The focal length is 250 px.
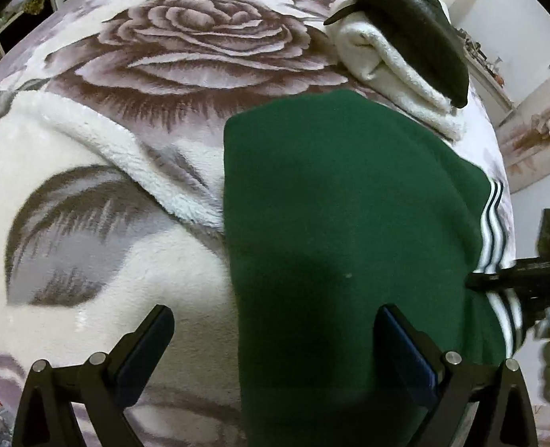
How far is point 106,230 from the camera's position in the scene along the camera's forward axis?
0.165 meters

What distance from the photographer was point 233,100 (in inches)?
9.18

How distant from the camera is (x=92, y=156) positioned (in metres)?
0.175

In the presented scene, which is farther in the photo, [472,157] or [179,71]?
[472,157]

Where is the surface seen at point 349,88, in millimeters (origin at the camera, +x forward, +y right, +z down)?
(292, 102, -189)

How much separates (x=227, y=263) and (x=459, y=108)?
405 mm

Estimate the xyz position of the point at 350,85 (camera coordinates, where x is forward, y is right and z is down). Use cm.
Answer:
(29.5, 10.6, -19.6)

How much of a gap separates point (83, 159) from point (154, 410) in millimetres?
227

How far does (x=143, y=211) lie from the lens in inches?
7.01

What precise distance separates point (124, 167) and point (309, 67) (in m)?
0.266

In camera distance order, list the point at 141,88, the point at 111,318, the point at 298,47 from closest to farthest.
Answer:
the point at 111,318, the point at 141,88, the point at 298,47

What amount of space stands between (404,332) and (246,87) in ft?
0.883

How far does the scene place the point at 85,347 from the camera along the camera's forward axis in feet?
0.437

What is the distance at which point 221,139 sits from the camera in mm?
215

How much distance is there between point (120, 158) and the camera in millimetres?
165

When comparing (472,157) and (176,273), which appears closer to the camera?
(176,273)

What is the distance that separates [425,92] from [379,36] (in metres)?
0.110

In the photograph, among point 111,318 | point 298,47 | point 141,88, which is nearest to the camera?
point 111,318

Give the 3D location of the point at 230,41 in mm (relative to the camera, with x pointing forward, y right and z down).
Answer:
(268, -61, -254)

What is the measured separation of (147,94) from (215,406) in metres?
0.301

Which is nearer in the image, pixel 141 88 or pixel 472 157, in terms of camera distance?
pixel 141 88

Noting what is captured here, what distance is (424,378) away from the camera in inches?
2.35

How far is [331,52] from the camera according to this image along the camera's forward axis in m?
0.319
